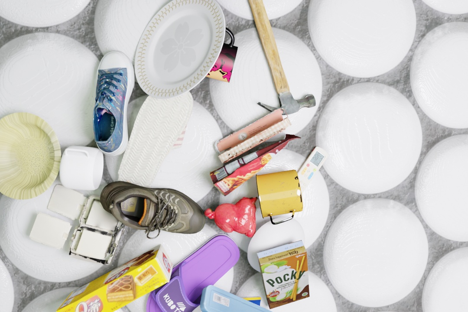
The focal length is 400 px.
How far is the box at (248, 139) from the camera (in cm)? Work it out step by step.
Edges: (218, 156), (288, 118)
Physical size across the view ≈ 18.2 cm
Size in the image = √((288 - 218)² + (156 - 118)²) = 80 px
Depth = focal length · physical size / size in the image = 400 · 18.2 / 80 = 91.0 cm
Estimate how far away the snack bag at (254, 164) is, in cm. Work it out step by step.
Edges: (215, 187), (294, 135)
Physical size across the view ≈ 21.0 cm
Size in the image = √((294 - 215)² + (187 - 135)²) = 95 px
Depth = focal length · physical size / size in the image = 400 · 21.0 / 95 = 88.4 cm
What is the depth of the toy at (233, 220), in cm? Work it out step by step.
Edges: (204, 214), (255, 215)
Physical size across the view ≈ 11.6 cm
Size in the image = √((255 - 204)² + (215 - 214)²) = 51 px
Depth = focal length · physical size / size in the image = 400 · 11.6 / 51 = 91.0 cm
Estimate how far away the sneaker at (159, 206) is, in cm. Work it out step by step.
Edges: (100, 201), (205, 218)
Physical size across the view ≈ 22.6 cm
Size in the image = √((205 - 100)² + (218 - 201)²) = 106 px
Depth = focal length · physical size / size in the image = 400 · 22.6 / 106 = 85.3 cm
